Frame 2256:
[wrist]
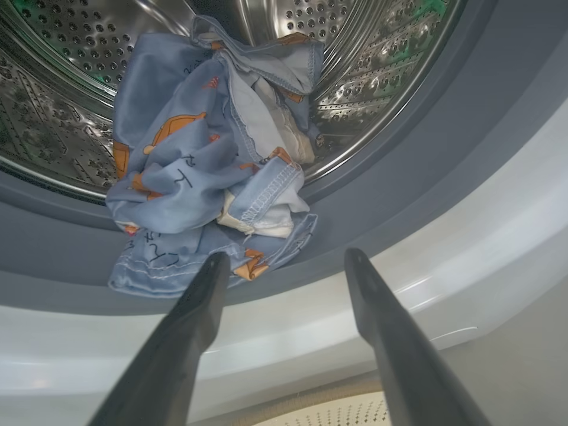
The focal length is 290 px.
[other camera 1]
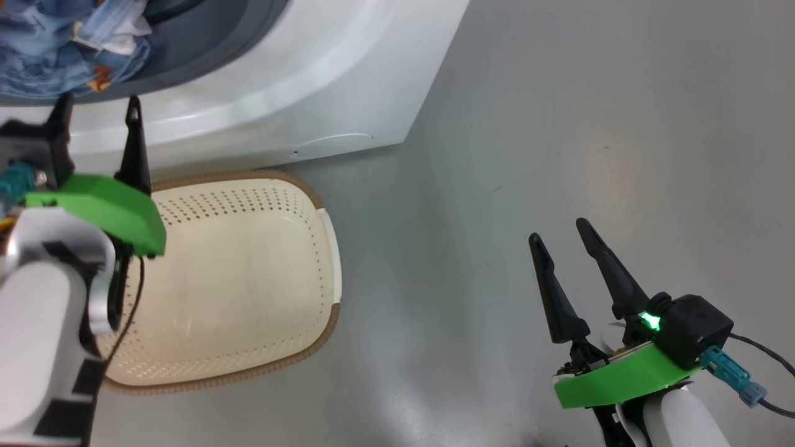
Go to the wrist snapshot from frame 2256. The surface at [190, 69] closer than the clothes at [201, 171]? Nope.
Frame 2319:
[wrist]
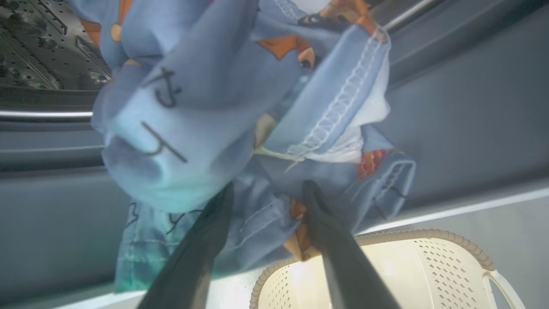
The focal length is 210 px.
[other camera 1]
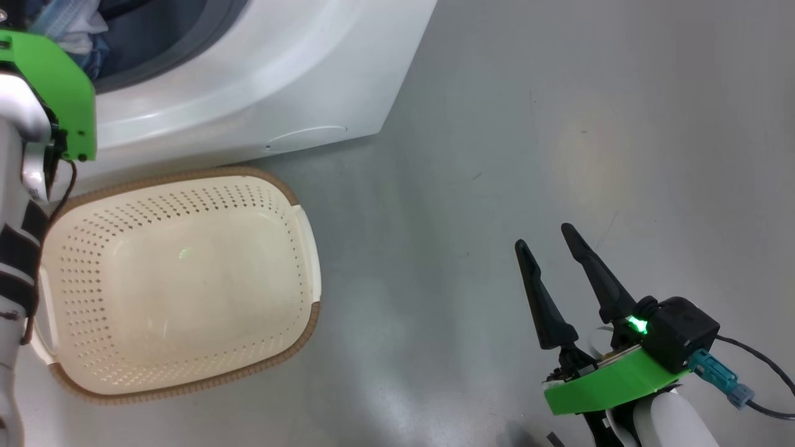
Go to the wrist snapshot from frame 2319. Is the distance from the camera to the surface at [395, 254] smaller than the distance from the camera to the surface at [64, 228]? Nope.
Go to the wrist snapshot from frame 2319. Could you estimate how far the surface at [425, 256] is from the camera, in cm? The depth is 31 cm.
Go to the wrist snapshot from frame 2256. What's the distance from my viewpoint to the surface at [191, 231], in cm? Roughly 17 cm.
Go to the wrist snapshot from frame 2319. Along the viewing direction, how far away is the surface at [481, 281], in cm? 21 cm.
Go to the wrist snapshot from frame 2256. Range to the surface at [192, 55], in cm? Roughly 23 cm.
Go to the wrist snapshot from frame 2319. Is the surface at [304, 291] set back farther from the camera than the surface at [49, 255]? Yep.
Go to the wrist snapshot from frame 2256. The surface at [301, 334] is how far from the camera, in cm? 23 cm from the camera.
